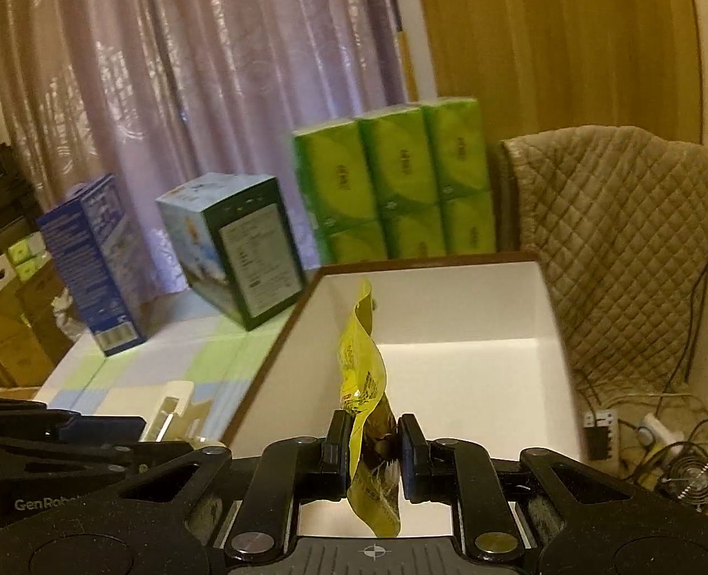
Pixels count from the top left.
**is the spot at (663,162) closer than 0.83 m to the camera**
yes

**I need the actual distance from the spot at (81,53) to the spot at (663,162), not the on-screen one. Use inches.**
76.5

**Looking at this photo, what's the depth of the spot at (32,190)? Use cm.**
159.6

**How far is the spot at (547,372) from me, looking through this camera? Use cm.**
36.2

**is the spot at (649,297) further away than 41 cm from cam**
yes

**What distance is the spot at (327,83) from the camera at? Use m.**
1.323

